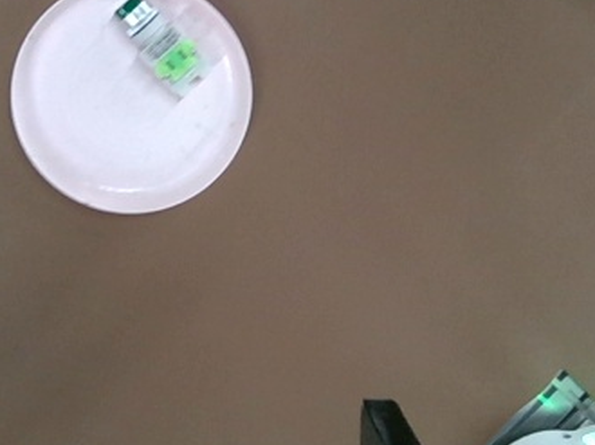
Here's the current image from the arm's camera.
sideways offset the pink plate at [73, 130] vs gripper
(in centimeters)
left 9.4cm
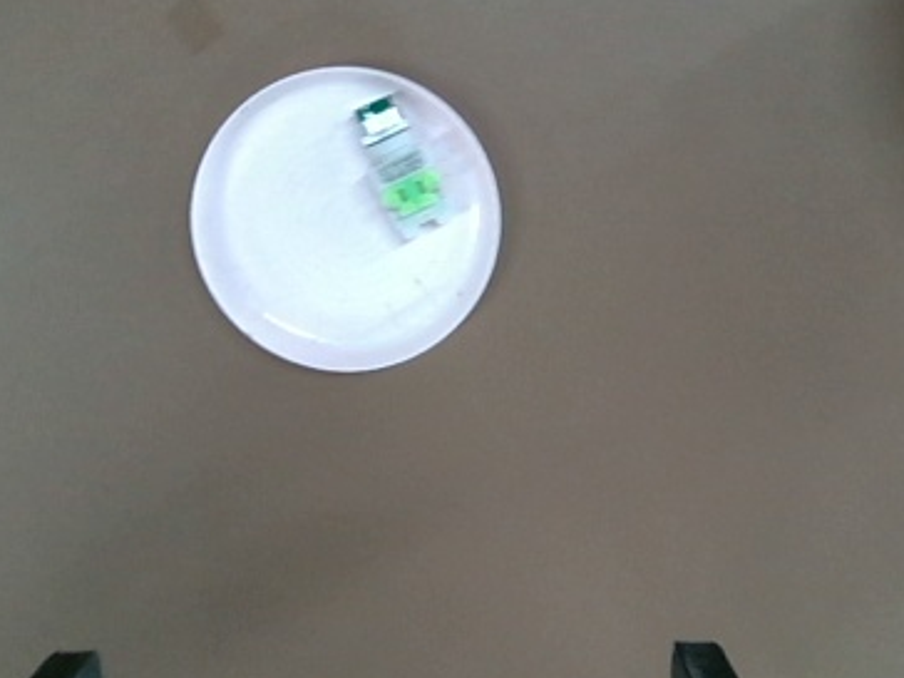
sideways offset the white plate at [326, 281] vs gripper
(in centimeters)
left 7.1cm
